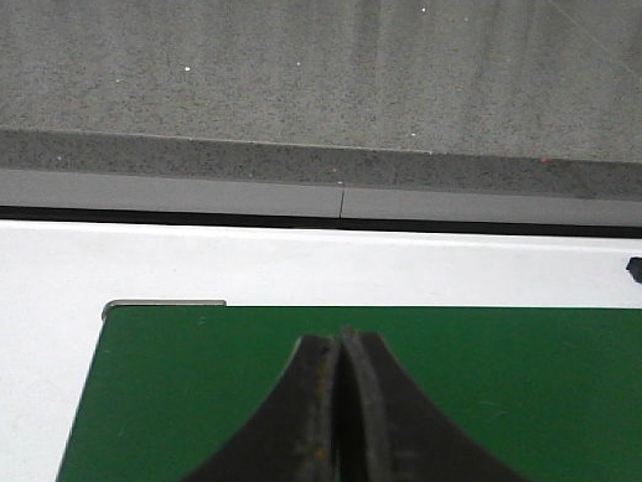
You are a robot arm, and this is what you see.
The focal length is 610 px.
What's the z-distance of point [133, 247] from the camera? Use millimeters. ~566 millimeters
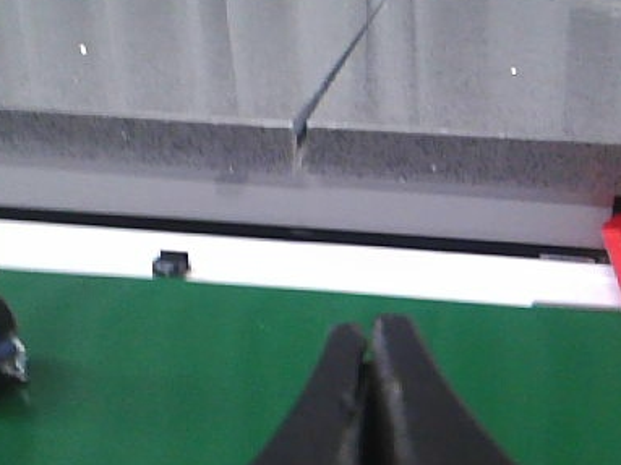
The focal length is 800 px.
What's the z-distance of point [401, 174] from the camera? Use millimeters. ~550 millimeters
